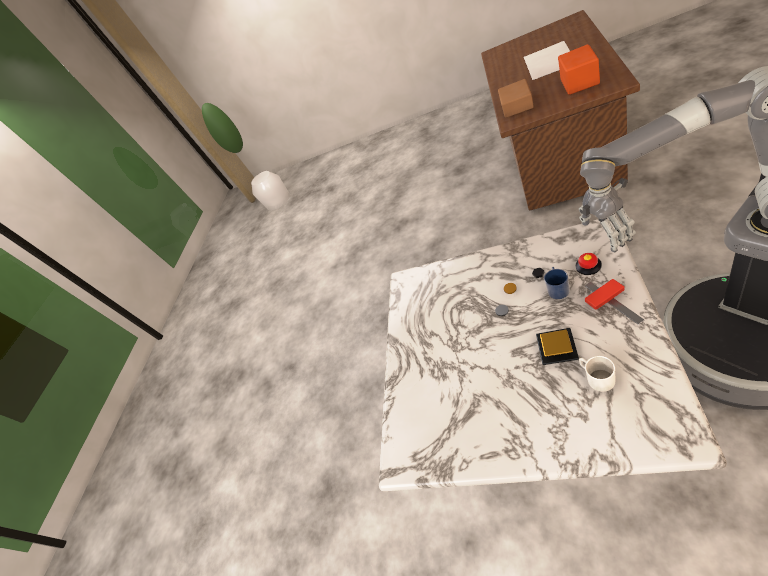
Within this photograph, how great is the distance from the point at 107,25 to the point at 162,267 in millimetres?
2214

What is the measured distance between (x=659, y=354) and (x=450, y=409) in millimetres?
754

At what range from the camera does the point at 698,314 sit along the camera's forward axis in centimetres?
191.9

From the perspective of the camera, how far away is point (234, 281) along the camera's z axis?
4223 mm

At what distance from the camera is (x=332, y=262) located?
3744mm

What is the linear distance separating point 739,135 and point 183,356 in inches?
180.02

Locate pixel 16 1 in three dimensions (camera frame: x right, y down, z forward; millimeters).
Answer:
(-3177, -2477, 3635)

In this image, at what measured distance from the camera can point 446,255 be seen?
320.4cm

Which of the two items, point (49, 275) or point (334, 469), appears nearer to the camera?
point (334, 469)

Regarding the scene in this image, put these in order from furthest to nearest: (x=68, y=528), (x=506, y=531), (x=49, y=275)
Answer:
(x=49, y=275) > (x=68, y=528) > (x=506, y=531)

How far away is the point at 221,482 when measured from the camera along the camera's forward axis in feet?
9.075

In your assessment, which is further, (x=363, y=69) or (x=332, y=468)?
(x=363, y=69)

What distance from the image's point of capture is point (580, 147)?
8.830 feet

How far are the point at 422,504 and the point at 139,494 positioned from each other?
214.4cm

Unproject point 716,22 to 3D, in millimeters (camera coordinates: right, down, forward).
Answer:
(2841, -2269, 3594)

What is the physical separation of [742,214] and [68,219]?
4.506m

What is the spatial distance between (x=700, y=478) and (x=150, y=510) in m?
3.202

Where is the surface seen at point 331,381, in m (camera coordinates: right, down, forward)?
(-0.363, 0.647, 2.909)

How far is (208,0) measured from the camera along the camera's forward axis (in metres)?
4.007

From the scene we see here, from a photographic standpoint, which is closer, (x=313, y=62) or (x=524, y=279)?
(x=524, y=279)

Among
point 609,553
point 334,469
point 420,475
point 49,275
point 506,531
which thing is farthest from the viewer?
point 49,275

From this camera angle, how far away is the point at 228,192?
18.589 feet

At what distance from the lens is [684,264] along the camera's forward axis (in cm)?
237.4
